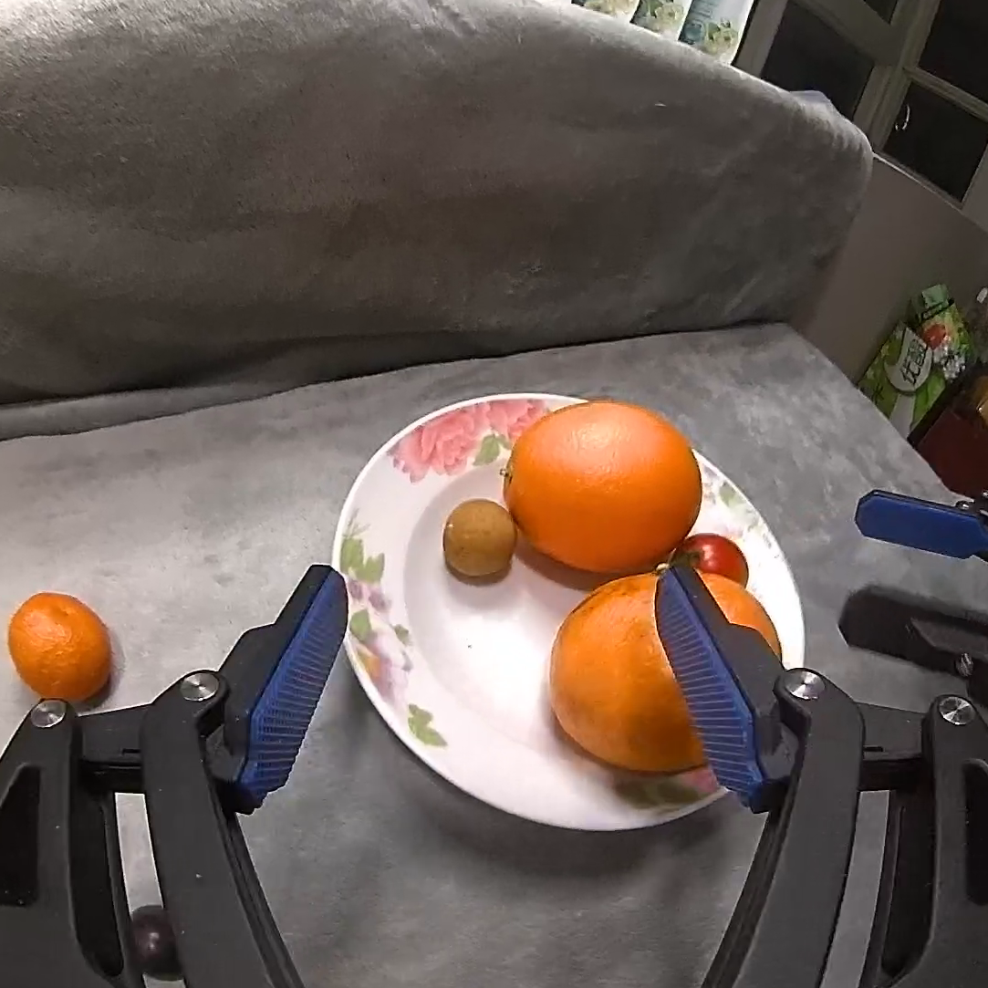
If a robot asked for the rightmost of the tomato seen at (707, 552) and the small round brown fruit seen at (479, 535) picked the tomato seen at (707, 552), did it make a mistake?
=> No.
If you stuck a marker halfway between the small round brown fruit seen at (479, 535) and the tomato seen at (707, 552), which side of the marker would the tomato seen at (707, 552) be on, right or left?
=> Right.
